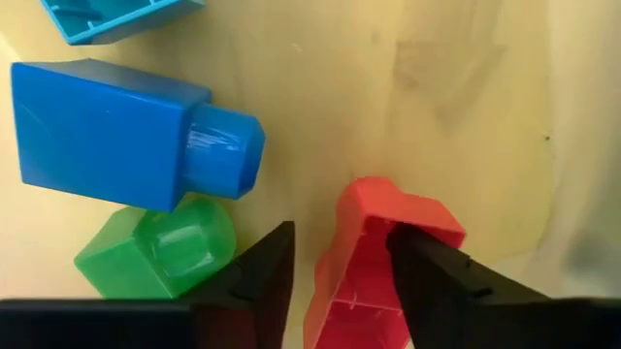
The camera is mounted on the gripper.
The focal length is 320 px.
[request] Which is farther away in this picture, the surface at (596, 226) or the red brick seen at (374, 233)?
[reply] The surface at (596, 226), it's more distant.
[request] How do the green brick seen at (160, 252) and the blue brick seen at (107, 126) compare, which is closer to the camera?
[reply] The blue brick is in front.
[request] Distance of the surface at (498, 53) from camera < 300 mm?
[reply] Yes
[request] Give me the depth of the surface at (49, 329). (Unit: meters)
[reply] Depth: 0.037 m.
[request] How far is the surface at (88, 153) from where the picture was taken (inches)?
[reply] Approximately 3.0 in.
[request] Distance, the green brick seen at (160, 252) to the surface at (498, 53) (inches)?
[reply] Roughly 5.0 in.
